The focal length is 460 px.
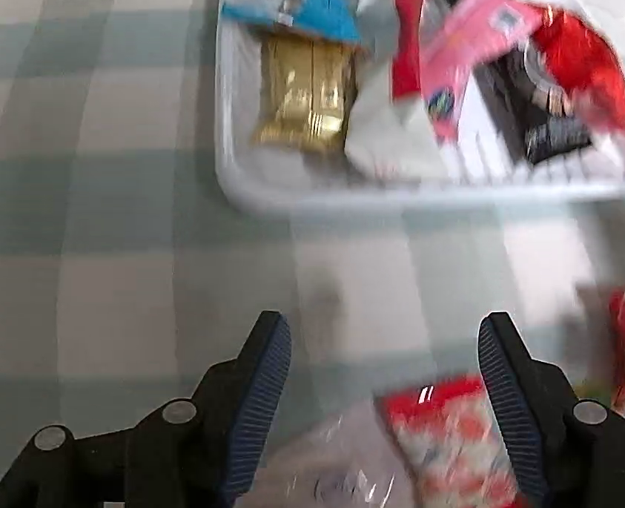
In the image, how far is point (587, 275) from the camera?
0.222m

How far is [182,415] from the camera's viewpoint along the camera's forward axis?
0.081 m

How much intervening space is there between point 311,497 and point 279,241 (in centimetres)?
11.0

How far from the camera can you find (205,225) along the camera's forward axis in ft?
0.666

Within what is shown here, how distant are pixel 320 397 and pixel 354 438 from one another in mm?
22

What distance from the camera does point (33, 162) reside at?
7.70 inches

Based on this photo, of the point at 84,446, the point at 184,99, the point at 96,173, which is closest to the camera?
the point at 84,446

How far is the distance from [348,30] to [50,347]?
0.214m

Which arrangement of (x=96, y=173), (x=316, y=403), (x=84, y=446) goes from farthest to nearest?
1. (x=96, y=173)
2. (x=316, y=403)
3. (x=84, y=446)

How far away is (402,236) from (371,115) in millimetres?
59

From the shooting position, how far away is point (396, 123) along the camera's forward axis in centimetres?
18.8

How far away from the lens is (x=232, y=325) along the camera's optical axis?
189 mm

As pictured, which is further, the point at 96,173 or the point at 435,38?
the point at 435,38

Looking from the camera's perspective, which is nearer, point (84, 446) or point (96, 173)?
point (84, 446)

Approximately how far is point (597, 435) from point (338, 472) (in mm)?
127

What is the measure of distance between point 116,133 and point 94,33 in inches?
3.14

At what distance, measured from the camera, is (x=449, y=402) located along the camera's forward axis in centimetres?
18.0

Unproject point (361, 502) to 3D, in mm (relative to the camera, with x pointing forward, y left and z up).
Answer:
(167, -16, -101)

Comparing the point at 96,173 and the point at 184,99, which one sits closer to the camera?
the point at 96,173

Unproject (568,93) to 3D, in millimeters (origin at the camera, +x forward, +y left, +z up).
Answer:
(231, -150, 94)

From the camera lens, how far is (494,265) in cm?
21.6

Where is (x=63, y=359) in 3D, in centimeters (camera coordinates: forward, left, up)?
(16.9, 10.5, -4.5)

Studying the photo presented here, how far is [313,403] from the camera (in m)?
0.181
